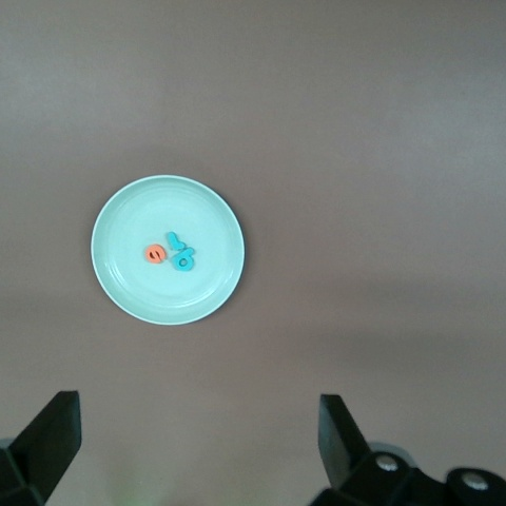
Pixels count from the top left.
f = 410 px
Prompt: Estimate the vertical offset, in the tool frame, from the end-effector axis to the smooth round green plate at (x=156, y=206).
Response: You'd move 80 mm up.

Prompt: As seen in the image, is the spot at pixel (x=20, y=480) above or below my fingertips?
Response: The spot at pixel (x=20, y=480) appears below the fingertips in the image.

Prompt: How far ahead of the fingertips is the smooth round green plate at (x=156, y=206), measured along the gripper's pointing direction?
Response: Roughly 384 mm ahead of the tips.

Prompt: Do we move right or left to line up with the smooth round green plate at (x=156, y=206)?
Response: Left.

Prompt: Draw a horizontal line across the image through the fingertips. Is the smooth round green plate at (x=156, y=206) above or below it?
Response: The smooth round green plate at (x=156, y=206) appears above the fingertips in the image.

